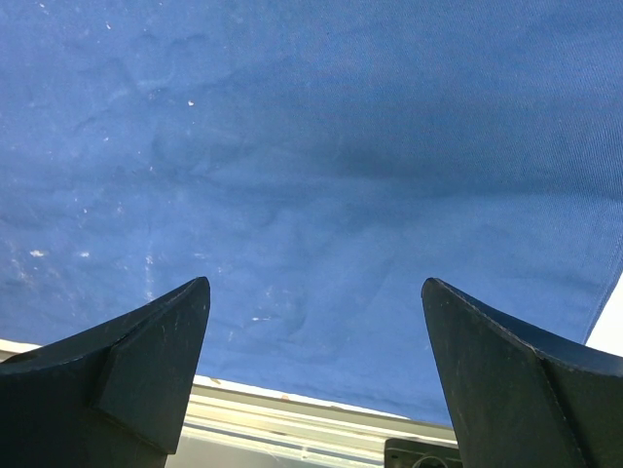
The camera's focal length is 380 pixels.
From the lens, the surface at (54, 420) is about 6.2 centimetres away.
From the viewpoint of this photo, the surface at (139, 127) is 20.1 centimetres away.
Comparing the surface at (590, 228) with the surface at (22, 205), the nearer to the camera is the surface at (590, 228).
The estimated depth of the surface at (322, 121) from the camera is 17.9 centimetres.
The depth of the surface at (215, 163) is 20.5 centimetres.
From the viewpoint of this photo, the surface at (598, 73) is 14.3 centimetres away.
Measured point to point, the surface at (598, 73) and the surface at (22, 205) are 33.8 centimetres apart.
